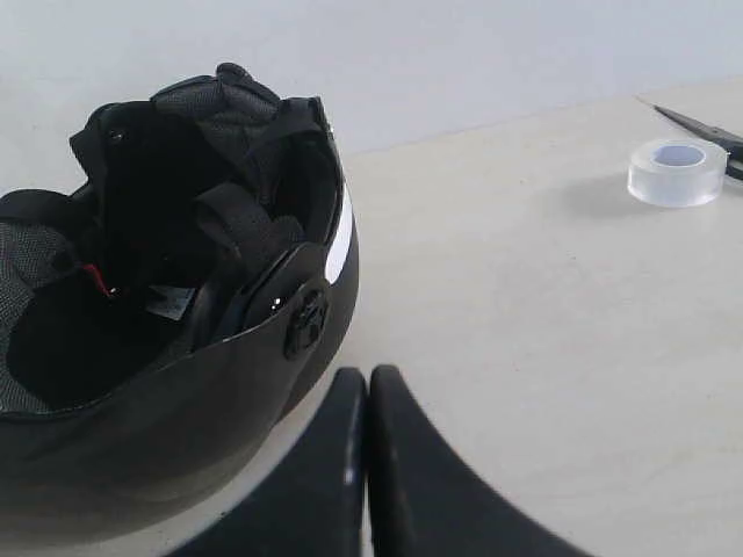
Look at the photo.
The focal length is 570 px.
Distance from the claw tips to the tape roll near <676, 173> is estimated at 17.0 in.
